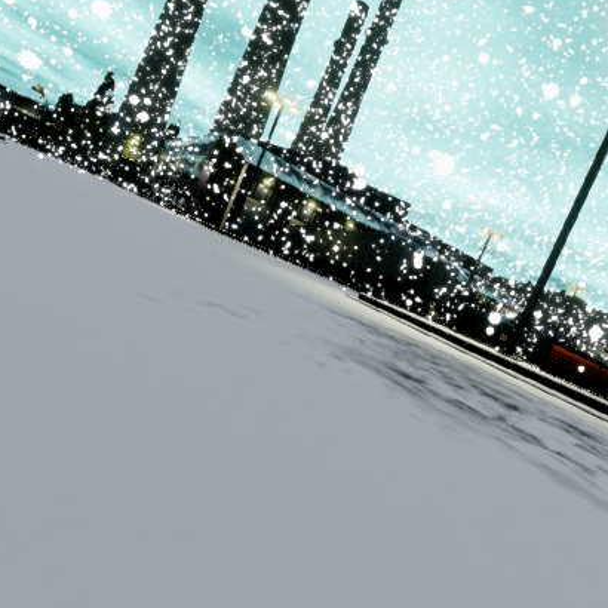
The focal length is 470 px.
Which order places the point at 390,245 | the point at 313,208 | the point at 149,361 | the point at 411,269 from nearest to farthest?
1. the point at 149,361
2. the point at 390,245
3. the point at 411,269
4. the point at 313,208

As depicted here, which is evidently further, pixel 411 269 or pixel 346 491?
pixel 411 269

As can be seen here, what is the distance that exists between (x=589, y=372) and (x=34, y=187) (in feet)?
52.8

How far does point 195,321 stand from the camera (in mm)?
2210

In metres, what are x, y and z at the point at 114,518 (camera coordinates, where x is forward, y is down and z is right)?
(0.69, 0.31, -0.27)

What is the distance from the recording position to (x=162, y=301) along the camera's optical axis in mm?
2350

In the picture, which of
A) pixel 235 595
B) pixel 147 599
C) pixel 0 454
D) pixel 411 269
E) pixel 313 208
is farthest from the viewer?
pixel 313 208

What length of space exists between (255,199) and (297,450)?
43884mm

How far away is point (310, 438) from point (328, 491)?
32cm

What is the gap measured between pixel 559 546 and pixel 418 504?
1.54 feet

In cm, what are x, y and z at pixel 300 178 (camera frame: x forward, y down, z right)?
(4177, -1087, -19)

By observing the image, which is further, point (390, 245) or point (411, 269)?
point (411, 269)

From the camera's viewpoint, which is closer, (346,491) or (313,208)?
(346,491)

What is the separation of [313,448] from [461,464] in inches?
27.9

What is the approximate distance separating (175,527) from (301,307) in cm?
428

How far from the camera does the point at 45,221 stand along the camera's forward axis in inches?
132

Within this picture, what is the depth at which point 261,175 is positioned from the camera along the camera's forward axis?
43.4 metres

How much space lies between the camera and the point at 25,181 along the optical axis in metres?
6.37

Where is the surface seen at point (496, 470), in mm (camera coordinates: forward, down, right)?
(1809, 656, 758)

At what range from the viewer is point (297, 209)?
45.8 m

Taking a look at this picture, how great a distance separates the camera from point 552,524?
144 cm

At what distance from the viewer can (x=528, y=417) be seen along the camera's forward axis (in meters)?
3.79

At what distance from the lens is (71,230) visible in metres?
3.56
